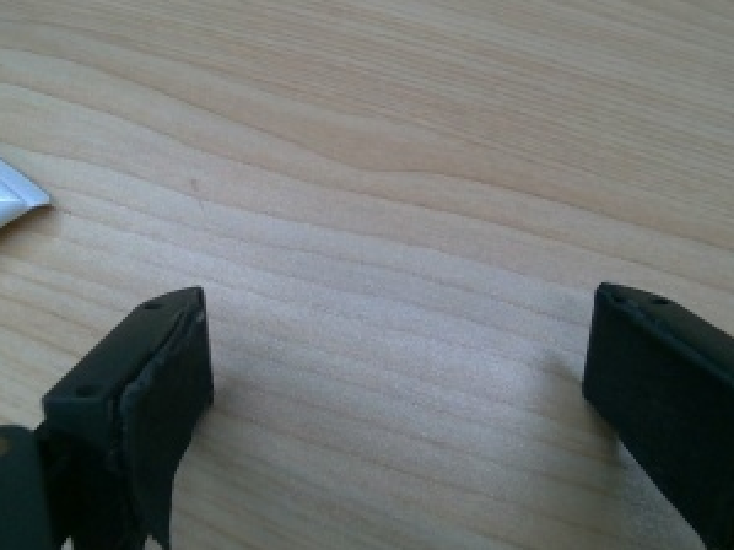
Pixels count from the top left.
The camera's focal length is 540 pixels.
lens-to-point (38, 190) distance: 4.8 inches
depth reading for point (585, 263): 4.7 inches
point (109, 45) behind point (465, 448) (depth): 2.0 inches
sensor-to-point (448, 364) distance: 4.2 inches
